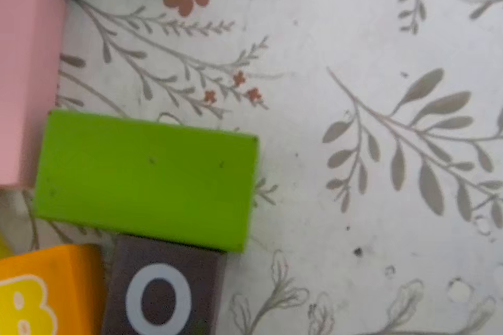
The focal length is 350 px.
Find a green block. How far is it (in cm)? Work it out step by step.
Location: (151, 180)
Endpoints: (38, 164), (252, 195)
Size in the image = sqrt((252 - 38)^2 + (195 - 164)^2) = 216 px
Real size: about 6.0 cm
Depth = focal length * real size / size in the image = 350 * 6.0 / 216 = 9.7 cm
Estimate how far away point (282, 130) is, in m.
0.11
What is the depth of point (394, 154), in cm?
10.4
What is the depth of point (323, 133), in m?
0.11
